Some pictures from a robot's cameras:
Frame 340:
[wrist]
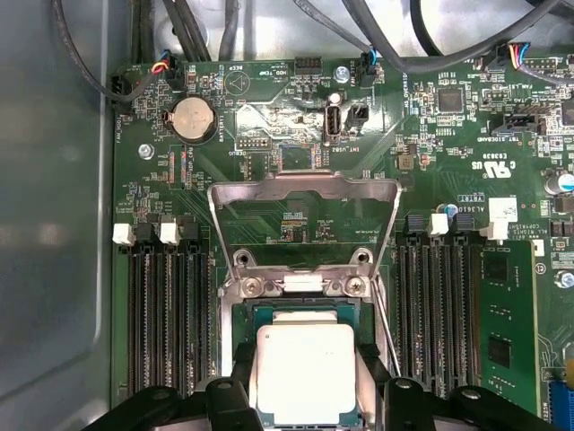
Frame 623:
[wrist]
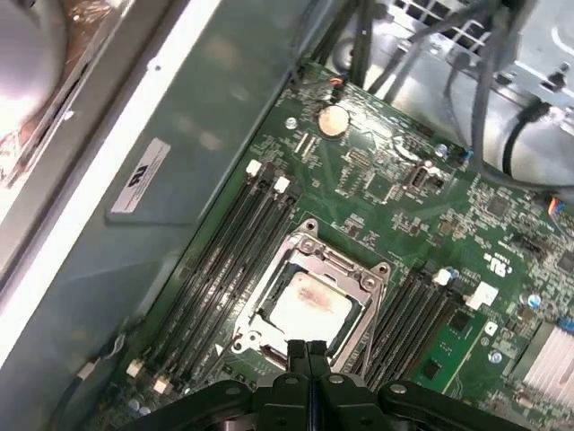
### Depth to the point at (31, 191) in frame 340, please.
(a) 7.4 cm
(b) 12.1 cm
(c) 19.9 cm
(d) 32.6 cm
b

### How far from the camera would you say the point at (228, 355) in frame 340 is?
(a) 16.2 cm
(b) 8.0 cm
a

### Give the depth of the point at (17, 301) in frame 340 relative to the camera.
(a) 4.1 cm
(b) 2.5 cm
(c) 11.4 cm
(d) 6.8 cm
c

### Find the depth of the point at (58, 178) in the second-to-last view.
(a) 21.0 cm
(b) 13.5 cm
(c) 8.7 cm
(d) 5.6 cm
b

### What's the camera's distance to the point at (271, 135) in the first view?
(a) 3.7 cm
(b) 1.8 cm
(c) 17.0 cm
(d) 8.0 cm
c

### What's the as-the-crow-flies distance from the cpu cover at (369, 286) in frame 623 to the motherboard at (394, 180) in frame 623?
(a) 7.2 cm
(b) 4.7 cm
a

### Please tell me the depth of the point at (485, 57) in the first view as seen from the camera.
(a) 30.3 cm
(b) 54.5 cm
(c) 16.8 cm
c

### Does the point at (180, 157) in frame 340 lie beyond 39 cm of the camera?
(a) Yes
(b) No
b

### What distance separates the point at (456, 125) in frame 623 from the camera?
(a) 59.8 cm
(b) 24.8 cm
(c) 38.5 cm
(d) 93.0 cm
b

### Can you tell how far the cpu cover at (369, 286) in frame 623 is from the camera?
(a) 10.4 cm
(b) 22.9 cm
b

